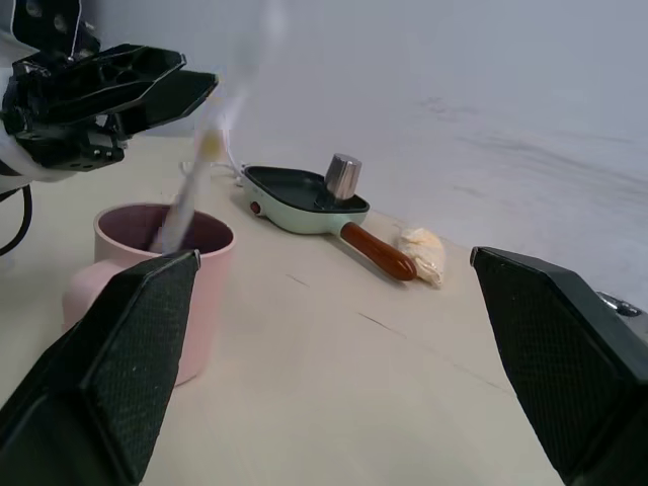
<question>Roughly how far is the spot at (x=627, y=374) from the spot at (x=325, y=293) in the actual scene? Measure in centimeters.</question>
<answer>~37.2 cm</answer>
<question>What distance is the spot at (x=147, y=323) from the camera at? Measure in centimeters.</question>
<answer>~7.1 cm</answer>
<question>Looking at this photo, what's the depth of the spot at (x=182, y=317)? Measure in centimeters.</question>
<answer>~9.0 cm</answer>
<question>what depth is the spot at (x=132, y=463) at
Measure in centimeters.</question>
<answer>~6.4 cm</answer>
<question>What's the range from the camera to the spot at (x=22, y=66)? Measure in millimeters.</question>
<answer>~180 mm</answer>
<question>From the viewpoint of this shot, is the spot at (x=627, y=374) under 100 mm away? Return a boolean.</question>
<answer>true</answer>
